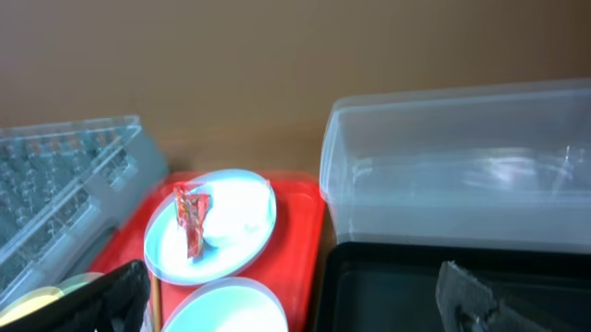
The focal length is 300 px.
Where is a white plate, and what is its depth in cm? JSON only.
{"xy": [233, 305], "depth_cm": 29.0}
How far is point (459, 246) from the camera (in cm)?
28.8
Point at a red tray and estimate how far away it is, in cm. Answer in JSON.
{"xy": [282, 268], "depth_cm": 35.2}
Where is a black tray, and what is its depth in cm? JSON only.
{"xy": [380, 276], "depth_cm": 32.0}
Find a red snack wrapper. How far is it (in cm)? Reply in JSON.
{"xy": [194, 202], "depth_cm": 45.2}
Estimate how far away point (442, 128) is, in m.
0.40
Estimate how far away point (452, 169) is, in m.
0.41
